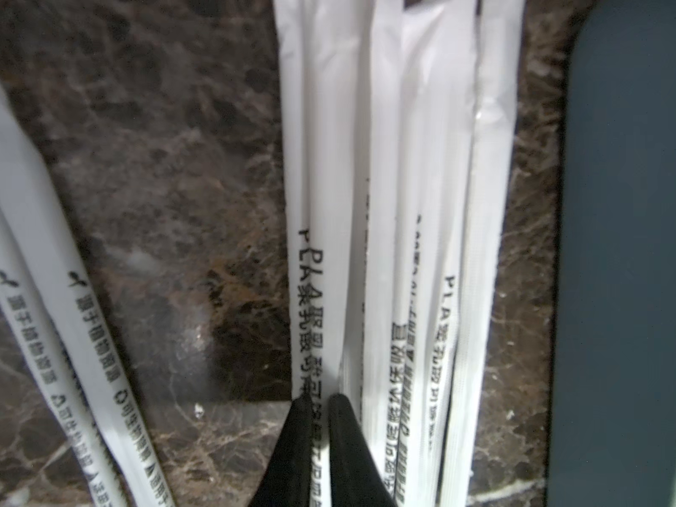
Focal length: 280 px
Prompt: 50 mm — is pixel (25, 457) closer than that to the camera?
Response: no

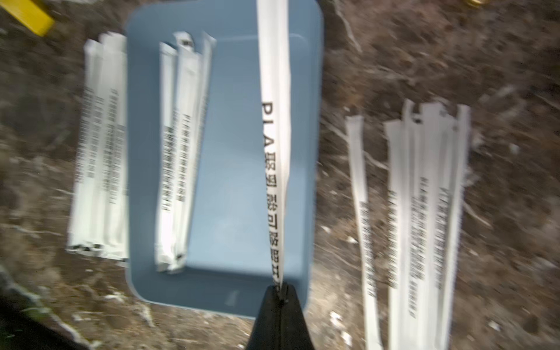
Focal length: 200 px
Prompt: 74 mm — is pixel (443, 72) closer than that to the camera?
Response: no

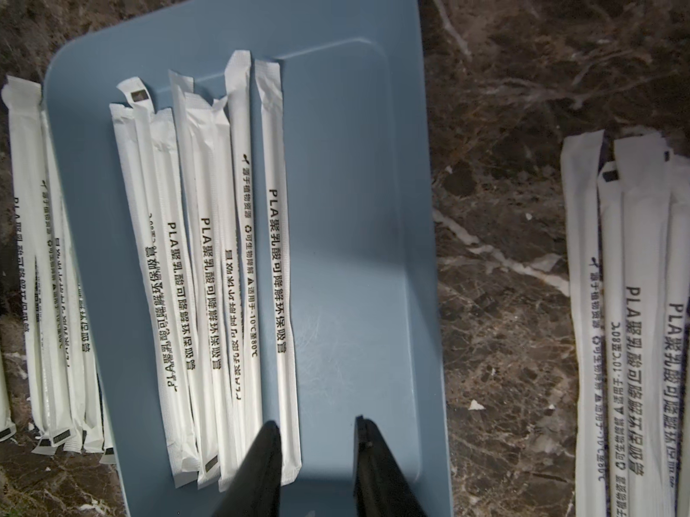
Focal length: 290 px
Prompt: 88 mm — is pixel (576, 348) closer than that to the camera?
Response: no

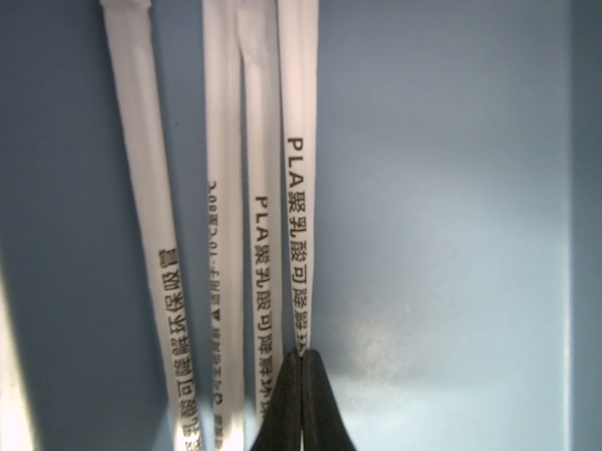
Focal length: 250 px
Prompt: 30 mm — is pixel (205, 153) closer than that to the camera?
Response: no

